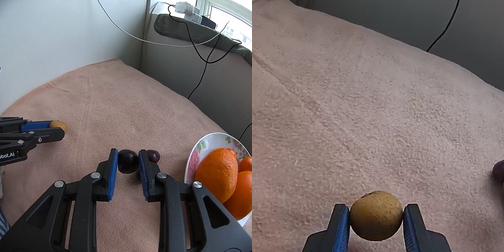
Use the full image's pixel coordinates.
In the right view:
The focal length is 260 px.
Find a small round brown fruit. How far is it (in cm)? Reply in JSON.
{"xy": [375, 215], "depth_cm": 11.1}
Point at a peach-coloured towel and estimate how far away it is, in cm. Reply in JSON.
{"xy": [255, 117], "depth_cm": 16.3}
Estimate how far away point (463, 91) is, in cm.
28.1
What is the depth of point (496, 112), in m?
0.286
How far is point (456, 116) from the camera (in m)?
0.245
